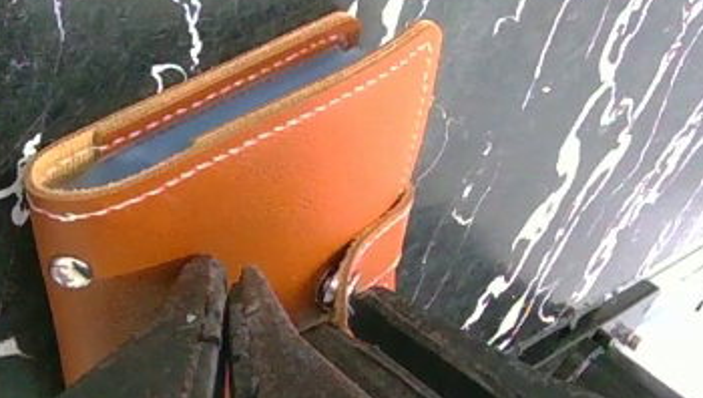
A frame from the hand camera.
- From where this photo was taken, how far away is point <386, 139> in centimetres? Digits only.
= 15.8
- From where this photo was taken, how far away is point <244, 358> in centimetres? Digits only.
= 9.9
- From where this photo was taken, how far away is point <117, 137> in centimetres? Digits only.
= 12.9
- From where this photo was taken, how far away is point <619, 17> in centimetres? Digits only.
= 26.6
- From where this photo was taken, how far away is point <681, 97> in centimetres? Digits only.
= 36.7
